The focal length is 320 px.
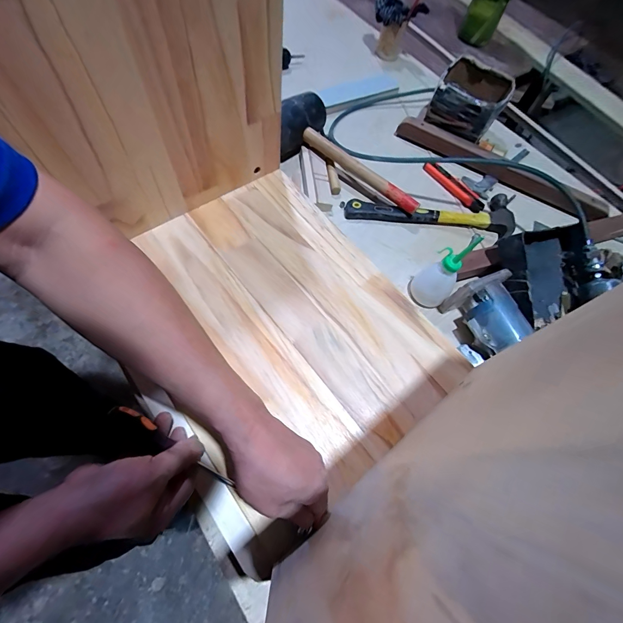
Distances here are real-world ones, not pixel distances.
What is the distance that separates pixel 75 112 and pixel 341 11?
0.99 meters

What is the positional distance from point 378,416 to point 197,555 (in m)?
0.97

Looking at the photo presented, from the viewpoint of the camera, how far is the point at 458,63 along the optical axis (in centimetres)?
69.8

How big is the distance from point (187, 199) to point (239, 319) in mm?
213

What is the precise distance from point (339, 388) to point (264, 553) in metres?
0.19

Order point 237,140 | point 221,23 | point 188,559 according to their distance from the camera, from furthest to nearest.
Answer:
point 188,559 → point 237,140 → point 221,23

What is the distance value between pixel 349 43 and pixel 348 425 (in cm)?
103.0

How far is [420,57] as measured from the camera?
2.897 feet

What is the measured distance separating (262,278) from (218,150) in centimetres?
19.2

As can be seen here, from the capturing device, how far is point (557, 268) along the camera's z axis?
55.6cm

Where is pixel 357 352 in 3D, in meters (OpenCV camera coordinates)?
(0.064, 0.057, 0.438)

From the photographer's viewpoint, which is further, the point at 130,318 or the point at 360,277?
the point at 360,277

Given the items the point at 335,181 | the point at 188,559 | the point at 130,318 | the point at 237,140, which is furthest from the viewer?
the point at 188,559

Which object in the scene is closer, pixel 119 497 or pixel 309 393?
pixel 119 497

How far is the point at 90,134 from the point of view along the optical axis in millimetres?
339

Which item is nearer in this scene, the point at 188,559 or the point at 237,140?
the point at 237,140

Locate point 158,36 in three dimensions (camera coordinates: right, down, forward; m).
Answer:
(-0.149, -0.268, 0.308)

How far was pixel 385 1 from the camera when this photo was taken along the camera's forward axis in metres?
0.73

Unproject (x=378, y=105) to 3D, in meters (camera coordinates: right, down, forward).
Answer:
(0.163, -0.498, 0.768)

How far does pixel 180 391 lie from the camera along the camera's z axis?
26.9 centimetres

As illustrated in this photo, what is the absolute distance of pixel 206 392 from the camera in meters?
0.27

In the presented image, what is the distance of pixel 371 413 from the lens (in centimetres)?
40.4

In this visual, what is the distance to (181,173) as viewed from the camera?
44.8 cm
